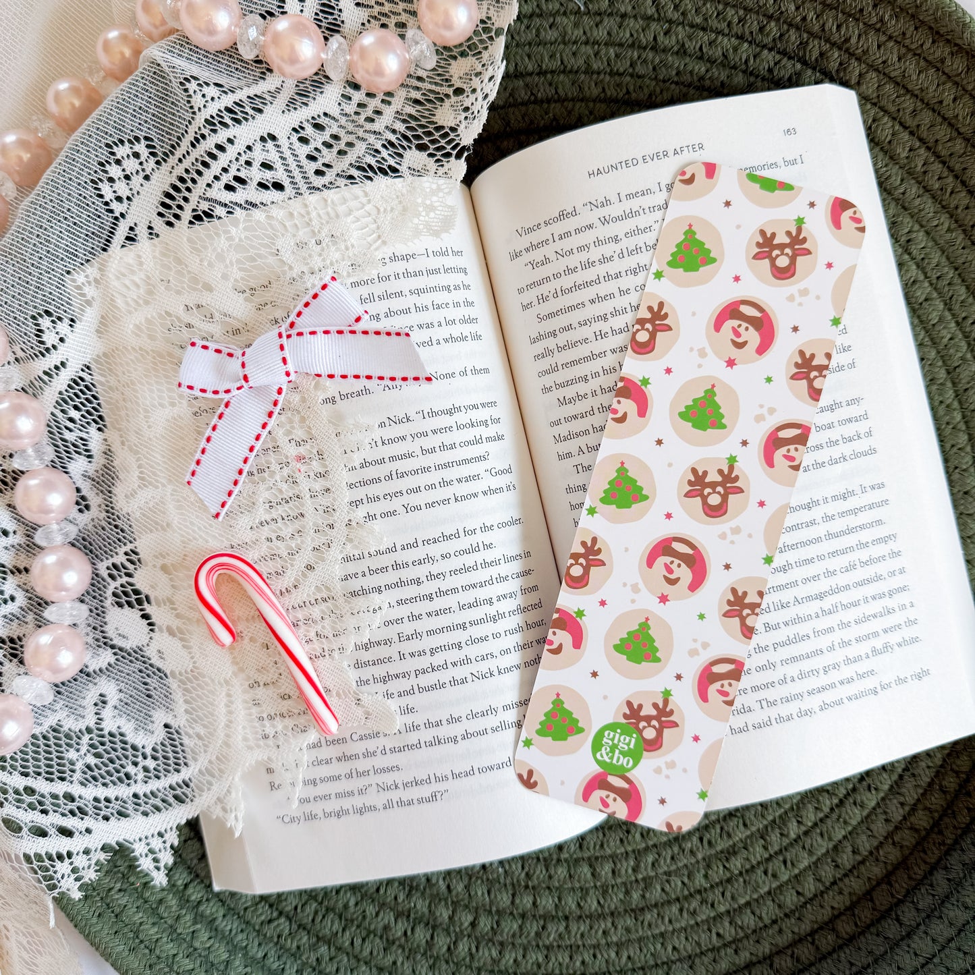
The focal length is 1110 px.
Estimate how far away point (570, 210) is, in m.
0.327
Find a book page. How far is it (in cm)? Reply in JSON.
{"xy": [433, 615], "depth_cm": 32.2}
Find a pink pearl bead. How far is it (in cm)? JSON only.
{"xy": [378, 61], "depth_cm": 30.9}
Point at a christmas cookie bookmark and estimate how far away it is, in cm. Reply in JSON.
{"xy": [690, 494], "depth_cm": 32.7}
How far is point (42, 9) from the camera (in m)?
0.343
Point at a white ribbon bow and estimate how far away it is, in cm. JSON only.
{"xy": [271, 374], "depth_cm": 31.3}
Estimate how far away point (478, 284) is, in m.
0.335
